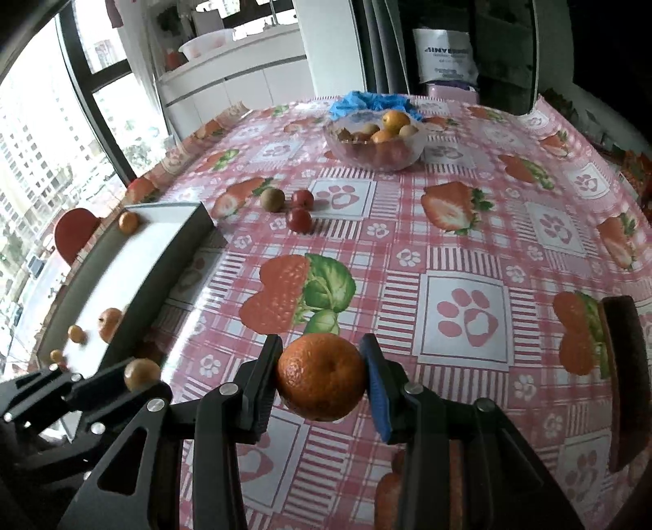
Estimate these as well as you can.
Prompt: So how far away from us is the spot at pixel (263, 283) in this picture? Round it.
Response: 8 in

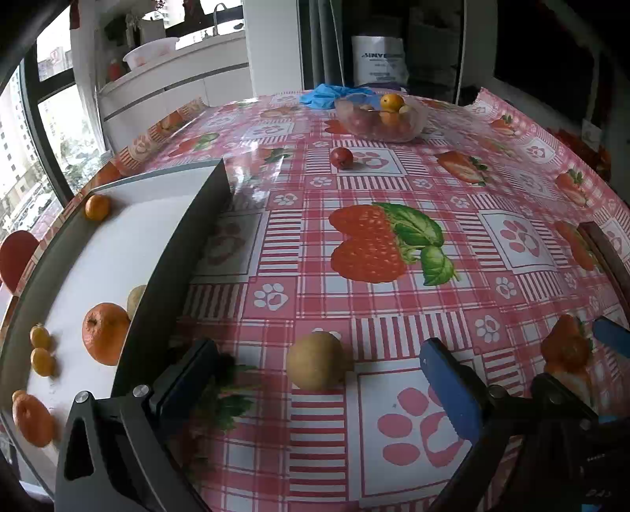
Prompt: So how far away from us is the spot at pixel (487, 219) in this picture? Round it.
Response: 7 in

